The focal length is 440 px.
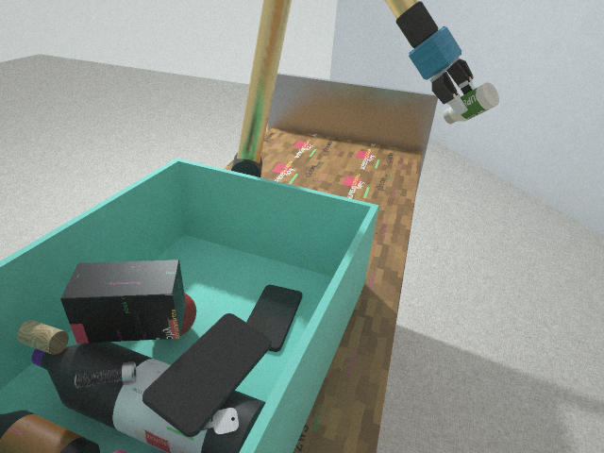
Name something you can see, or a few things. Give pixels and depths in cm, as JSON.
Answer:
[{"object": "key", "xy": [224, 422], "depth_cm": 46.4}, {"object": "box", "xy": [125, 301], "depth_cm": 51.5}, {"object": "bottle", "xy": [475, 103], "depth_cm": 78.6}, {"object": "bolt", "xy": [108, 376], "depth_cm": 48.6}]

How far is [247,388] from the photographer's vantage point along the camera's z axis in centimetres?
60.8

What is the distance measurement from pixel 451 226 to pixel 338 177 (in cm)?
154.9

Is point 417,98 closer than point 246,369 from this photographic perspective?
No

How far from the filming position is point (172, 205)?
85.2cm

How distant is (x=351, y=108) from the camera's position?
4.681 ft

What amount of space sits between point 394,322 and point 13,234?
7.137 feet

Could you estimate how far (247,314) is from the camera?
731 mm

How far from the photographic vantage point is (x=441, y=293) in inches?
79.72

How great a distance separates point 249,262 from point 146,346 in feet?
0.85

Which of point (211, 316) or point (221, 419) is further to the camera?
point (211, 316)

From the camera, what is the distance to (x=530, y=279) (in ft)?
7.10

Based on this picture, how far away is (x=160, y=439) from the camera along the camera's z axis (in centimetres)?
48.1

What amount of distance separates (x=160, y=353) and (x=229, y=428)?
0.768 feet

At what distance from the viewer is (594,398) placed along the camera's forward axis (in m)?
1.58

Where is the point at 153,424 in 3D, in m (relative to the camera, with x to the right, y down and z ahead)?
(-0.164, 0.218, 0.482)

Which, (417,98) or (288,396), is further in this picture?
(417,98)

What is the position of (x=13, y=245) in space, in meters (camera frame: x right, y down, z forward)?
(-1.400, 0.094, 2.122)
